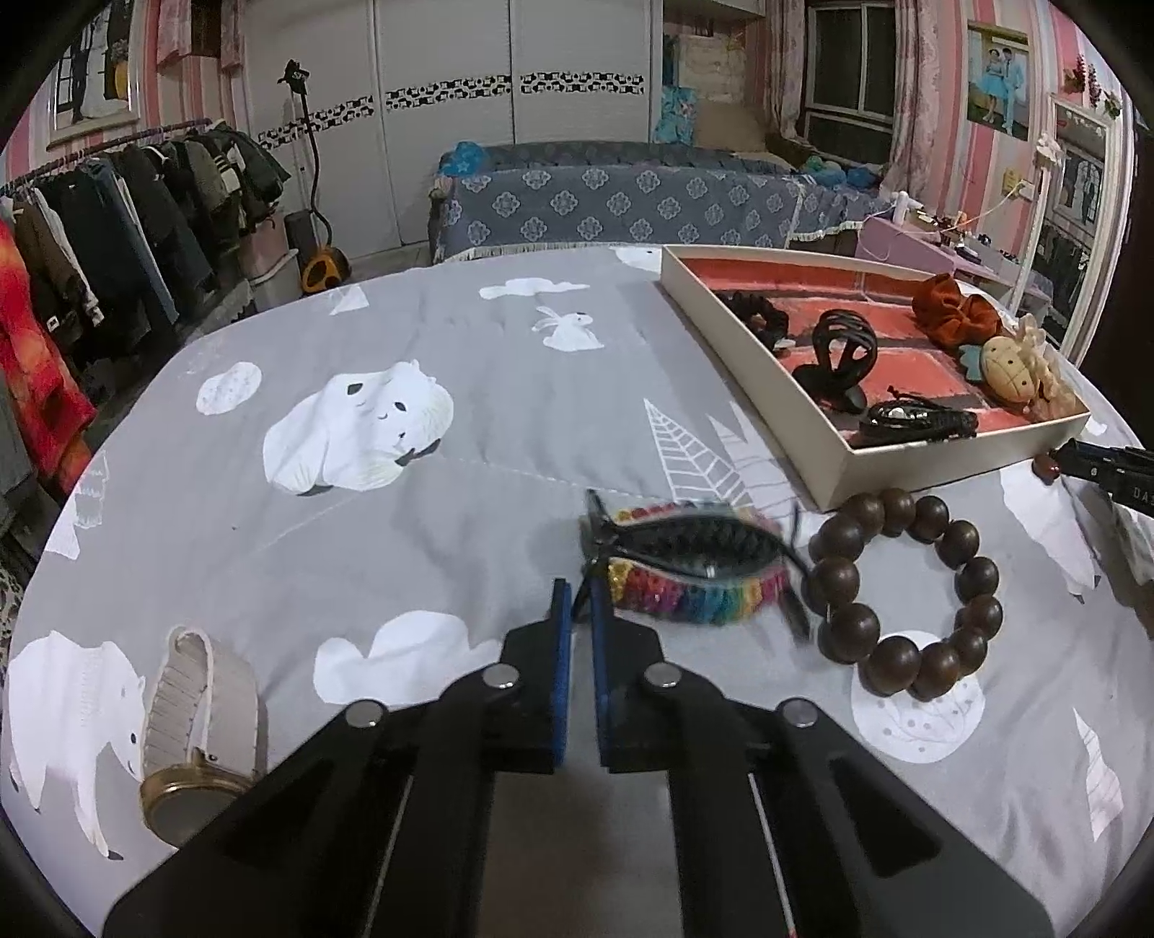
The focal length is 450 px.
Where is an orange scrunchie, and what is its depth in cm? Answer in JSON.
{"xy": [935, 311], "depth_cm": 26.9}
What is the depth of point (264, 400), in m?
0.225
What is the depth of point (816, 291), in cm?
32.9
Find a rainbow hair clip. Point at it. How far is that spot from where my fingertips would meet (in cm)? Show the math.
Where the fingertips would meet: at (576, 589), depth ~ 13.1 cm
Rainbow hair clip: at (686, 561), depth ~ 13.3 cm
Ahead = object depth - fingertip depth = 13.3 - 13.1 = 0.2 cm
Right of the fingertips ~ 3.4 cm
Down from the fingertips ~ -0.8 cm
Total distance = sqrt(ahead**2 + right**2 + down**2) = sqrt(0.2**2 + 3.4**2 + (-0.8)**2) = 3.5 cm
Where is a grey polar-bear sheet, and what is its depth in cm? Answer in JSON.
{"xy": [555, 372], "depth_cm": 23.6}
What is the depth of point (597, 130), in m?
2.546
